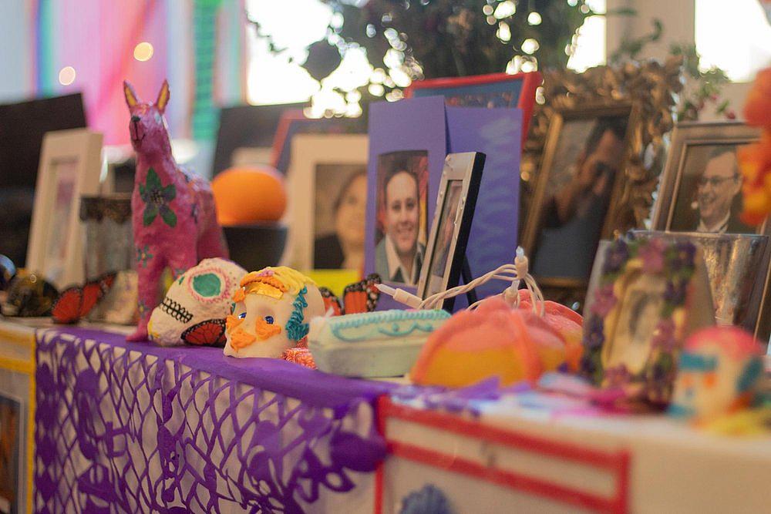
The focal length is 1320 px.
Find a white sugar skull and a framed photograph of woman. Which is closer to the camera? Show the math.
White sugar skull: pixel (271, 312), depth ≈ 133.2 cm
Framed photograph of woman: pixel (577, 191), depth ≈ 158.8 cm
Compare the depths: 133.2 < 158.8
Closer: white sugar skull
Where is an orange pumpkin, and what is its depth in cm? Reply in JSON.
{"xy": [249, 195], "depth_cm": 187.4}
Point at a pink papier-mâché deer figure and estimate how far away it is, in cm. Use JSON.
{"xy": [165, 207], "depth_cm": 148.9}
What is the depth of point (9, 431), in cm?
164.9
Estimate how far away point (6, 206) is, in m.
2.18
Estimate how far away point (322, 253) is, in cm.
181.1
